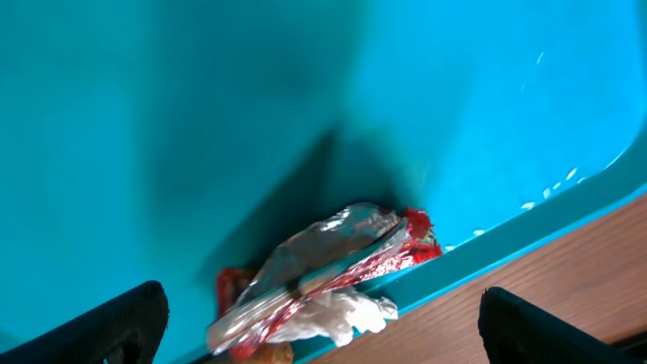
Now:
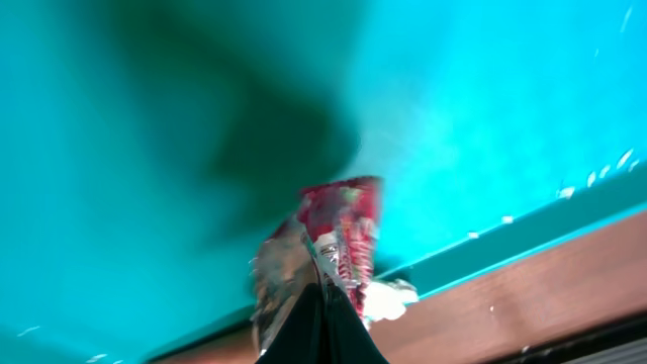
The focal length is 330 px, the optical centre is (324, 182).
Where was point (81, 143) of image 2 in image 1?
[112, 167]
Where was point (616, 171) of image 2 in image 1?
[567, 184]
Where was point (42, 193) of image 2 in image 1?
[76, 212]
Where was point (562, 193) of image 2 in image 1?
[524, 207]
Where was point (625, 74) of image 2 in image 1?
[550, 102]
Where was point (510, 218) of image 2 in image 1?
[481, 231]
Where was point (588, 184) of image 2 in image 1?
[545, 196]
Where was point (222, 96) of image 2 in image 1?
[225, 127]
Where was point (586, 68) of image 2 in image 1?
[517, 98]
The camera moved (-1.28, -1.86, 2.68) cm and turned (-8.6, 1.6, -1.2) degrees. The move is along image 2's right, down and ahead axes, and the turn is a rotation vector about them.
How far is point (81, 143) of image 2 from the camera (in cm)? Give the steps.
Same point in image 1: (112, 167)
Lens distortion: small
Without the rotation = (112, 167) rotated by (8.6, -1.6, 1.2) degrees = (95, 111)
Disparity in y = 111 - 143 = -32 px
Pixels from centre = 111 - 182 = -71 px
Depth = (focal length * move down - pixels from centre * move ahead) / disparity = (330 * (-1.86) - (-71) * 2.68) / (-32) = (-613.8 - (-190.28)) / (-32) = -423.52 / (-32) = 13.2 cm
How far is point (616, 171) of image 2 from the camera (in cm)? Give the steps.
Same point in image 1: (567, 184)
Lens distortion: small
Without the rotation = (567, 184) rotated by (8.6, -1.6, 1.2) degrees = (556, 140)
Disparity in x = 556 - 616 = -60 px
Pixels from centre = 556 - 324 = 232 px
Depth = (focal length * move right - pixels from centre * move ahead) / disparity = (330 * (-1.28) - 232 * 2.68) / (-60) = (-422.4 - 621.76) / (-60) = -1044.16 / (-60) = 17.4 cm
